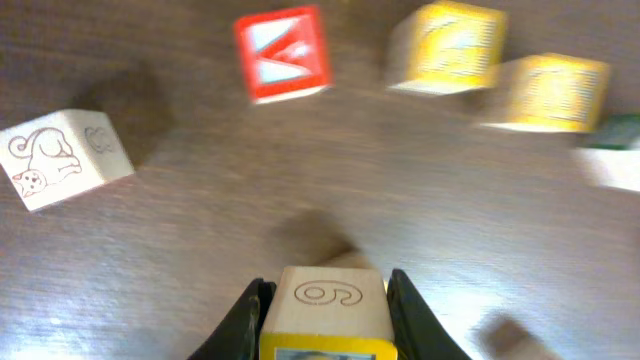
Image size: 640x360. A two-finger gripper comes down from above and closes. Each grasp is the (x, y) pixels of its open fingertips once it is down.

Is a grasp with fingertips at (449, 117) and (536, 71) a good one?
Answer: No

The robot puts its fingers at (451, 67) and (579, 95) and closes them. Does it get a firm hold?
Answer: No

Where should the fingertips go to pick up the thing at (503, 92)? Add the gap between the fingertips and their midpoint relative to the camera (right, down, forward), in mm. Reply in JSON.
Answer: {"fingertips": [[492, 163], [532, 33]], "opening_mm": 72, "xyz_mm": [104, -44, 175]}

